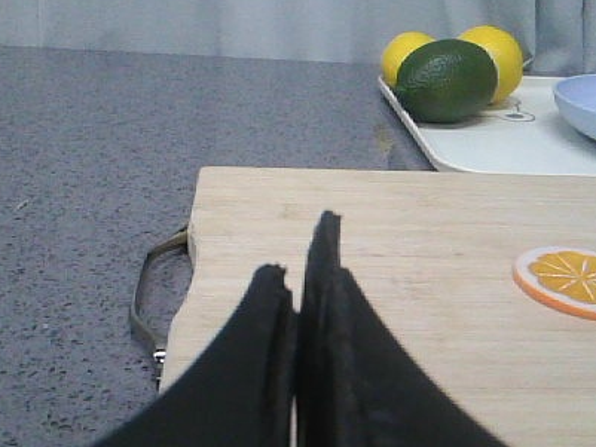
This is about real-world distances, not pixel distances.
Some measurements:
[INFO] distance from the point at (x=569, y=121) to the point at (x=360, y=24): 290 millimetres.
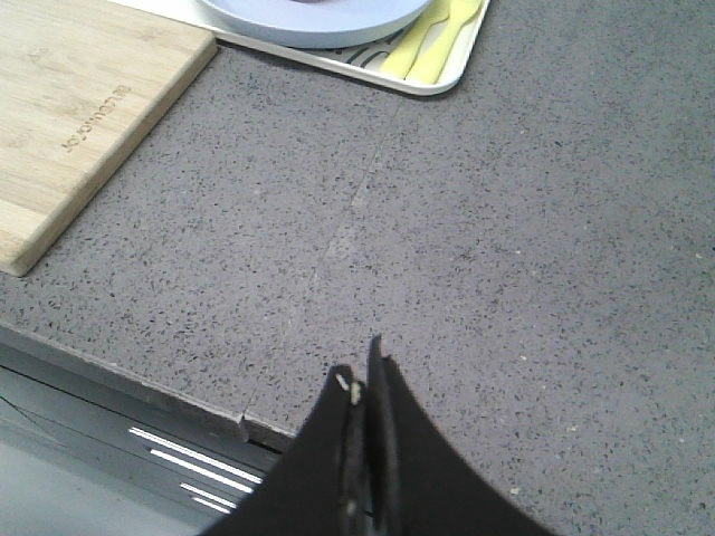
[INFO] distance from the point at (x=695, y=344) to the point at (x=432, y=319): 155 millimetres.
